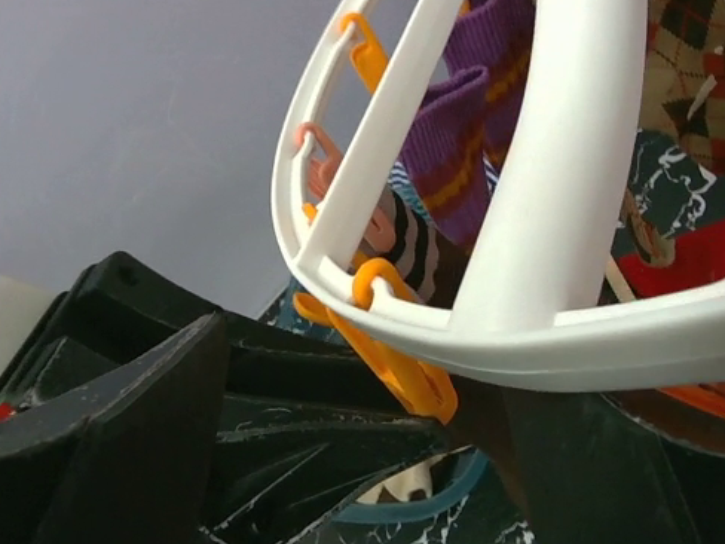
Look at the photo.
So how far away from us is the spot at <603, 434> in this picture?
Answer: It's about 3.2 inches away.
distance camera the purple sock at pixel <477, 133>
Answer: Depth: 13.6 inches.
distance from camera to the spot at <277, 115>?
Answer: It's roughly 29.9 inches from the lens.
Based on this photo, what's the distance between the purple sock at pixel <477, 133> and the spot at <277, 115>?
Answer: Somewhere around 18.4 inches.
